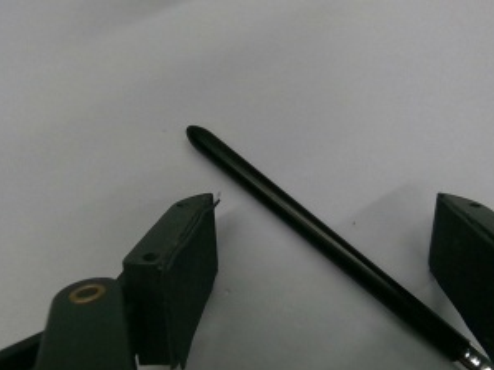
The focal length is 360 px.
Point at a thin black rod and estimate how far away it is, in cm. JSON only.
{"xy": [443, 337], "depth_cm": 9.8}
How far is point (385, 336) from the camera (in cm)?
10.0
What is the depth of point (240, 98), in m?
0.126
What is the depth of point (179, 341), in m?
0.066
